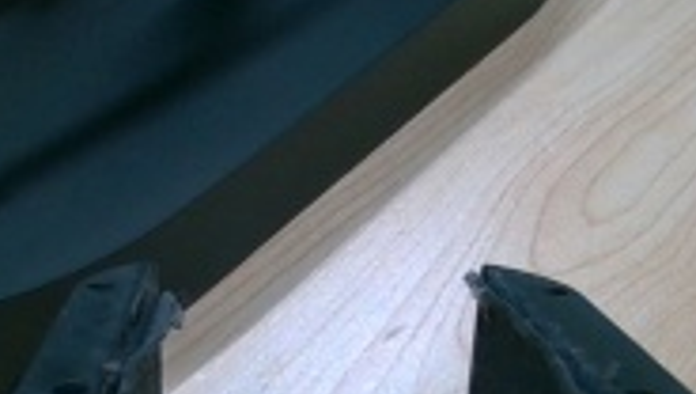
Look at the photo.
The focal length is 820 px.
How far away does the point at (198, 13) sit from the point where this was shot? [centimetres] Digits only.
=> 27.1
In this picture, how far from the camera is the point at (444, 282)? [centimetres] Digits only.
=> 19.1
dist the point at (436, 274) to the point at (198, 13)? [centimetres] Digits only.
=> 13.0
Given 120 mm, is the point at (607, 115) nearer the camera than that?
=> No
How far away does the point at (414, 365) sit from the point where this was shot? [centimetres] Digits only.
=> 17.4
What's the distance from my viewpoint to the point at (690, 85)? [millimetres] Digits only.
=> 243
